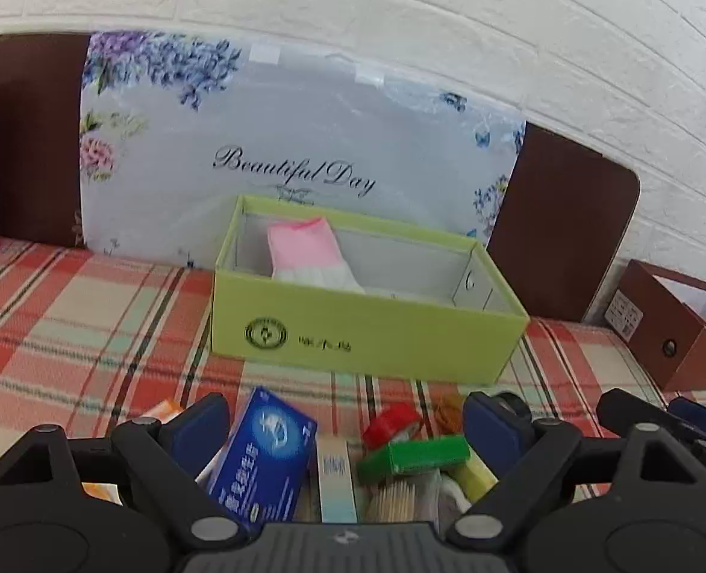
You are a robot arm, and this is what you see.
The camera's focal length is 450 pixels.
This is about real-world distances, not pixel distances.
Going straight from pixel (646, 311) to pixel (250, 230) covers 54.7cm.
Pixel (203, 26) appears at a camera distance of 38.7cm.
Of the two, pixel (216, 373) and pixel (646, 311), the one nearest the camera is pixel (216, 373).
